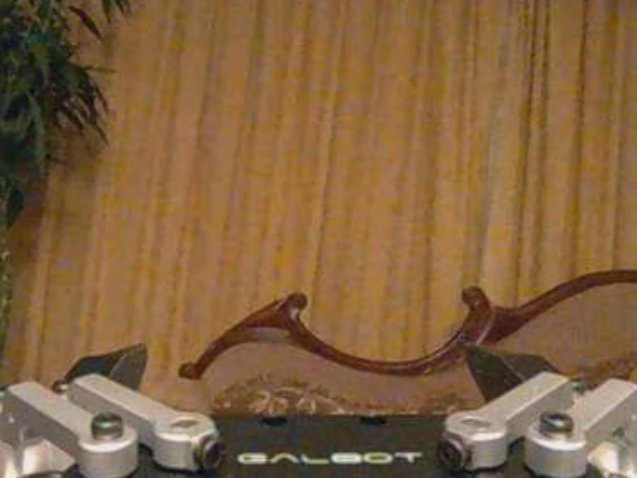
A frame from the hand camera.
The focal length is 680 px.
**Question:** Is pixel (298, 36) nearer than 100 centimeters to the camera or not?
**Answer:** no

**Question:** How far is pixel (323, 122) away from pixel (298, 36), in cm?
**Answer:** about 36 centimeters

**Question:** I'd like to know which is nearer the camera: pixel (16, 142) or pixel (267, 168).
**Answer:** pixel (16, 142)

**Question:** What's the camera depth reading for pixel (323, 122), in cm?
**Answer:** about 264 centimeters

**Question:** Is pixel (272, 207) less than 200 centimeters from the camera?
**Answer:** no

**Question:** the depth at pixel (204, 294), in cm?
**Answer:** about 263 centimeters

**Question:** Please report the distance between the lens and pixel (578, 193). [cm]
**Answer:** about 268 centimeters

